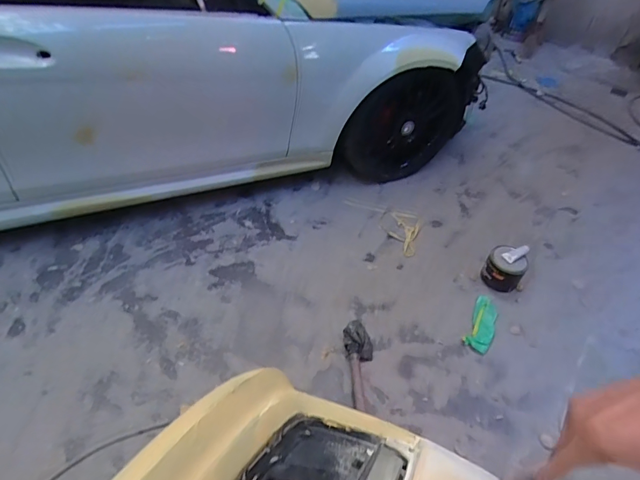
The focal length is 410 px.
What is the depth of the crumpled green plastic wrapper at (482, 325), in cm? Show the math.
Edge pixels: (491, 300), (473, 350)
True size ≈ 21.0 cm
Size in pixels = √((491 − 473)² + (350 − 300)²) = 53 px
Depth = focal length × true size / size in pixels = 410 × 21.0 / 53 = 162.5 cm
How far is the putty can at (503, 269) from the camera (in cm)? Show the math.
Edge pixels: (481, 268), (527, 268)
True size ≈ 19.8 cm
Size in pixels = 527 − 481 = 46 px
Depth = focal length × true size / size in pixels = 410 × 19.8 / 46 = 176.5 cm
